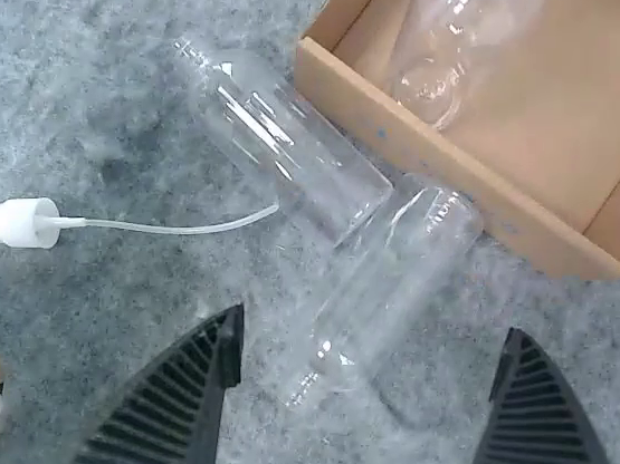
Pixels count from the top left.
Seen from the camera, the tube at pixel [284, 144] lies at a depth of 9.6 inches.
The estimated depth of the surface at [465, 183] from the camera is 8.6 inches.
The offset in depth of the surface at [139, 267] relative to the surface at [533, 425] is 5.9 inches.
The distance from the camera to the surface at [421, 445] comes out to 9.0 inches.
The surface at [406, 291] appears at a camera distance of 9.3 inches.
